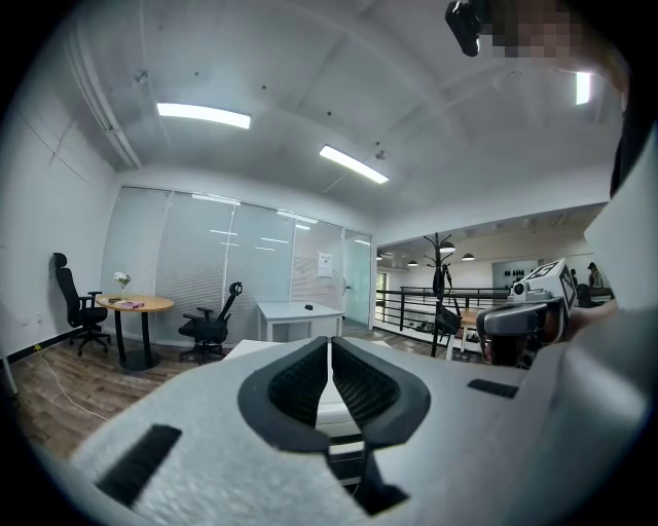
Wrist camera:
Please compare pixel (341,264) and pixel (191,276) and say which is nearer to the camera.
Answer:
Pixel (191,276)
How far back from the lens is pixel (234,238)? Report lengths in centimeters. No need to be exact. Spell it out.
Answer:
Two hundred twenty-three centimetres
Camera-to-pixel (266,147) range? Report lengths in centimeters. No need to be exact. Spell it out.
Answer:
Two hundred forty-five centimetres
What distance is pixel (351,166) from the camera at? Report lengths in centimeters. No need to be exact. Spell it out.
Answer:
Two hundred nine centimetres
